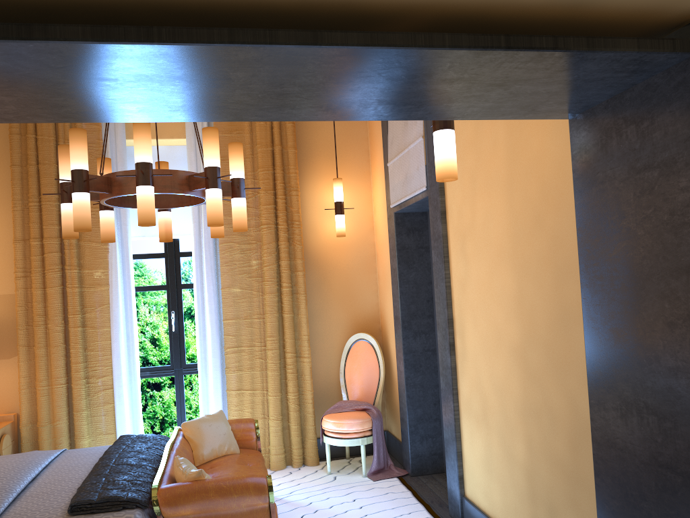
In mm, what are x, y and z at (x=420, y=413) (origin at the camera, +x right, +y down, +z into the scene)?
(621, 1159, 4896)

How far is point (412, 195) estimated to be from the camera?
4.35 m

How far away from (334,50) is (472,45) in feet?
1.06

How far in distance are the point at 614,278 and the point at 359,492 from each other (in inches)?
127

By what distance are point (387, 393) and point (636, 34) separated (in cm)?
439

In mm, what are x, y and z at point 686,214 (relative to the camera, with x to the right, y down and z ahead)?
(898, -151, 1571)

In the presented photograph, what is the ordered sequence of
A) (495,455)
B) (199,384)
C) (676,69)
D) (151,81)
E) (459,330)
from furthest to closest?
(199,384) > (459,330) > (495,455) > (676,69) > (151,81)

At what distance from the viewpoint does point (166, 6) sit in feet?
4.19

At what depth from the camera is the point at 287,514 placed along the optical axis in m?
4.18

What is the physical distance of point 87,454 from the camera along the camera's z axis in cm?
405

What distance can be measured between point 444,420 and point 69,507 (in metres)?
2.30

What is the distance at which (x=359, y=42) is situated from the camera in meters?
1.33

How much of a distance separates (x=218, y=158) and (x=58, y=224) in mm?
2467

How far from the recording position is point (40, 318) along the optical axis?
4.92 metres

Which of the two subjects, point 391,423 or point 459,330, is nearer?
point 459,330

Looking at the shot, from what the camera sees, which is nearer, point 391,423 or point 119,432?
point 119,432

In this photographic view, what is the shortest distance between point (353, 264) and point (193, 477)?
2.92 m

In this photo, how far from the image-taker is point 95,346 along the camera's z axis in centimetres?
506

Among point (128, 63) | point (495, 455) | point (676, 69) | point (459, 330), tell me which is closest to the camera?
point (128, 63)

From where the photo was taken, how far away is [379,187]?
5484mm

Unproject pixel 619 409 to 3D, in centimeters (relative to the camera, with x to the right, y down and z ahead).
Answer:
(87, 43, 189)

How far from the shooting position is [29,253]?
4989mm

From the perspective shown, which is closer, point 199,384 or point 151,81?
point 151,81
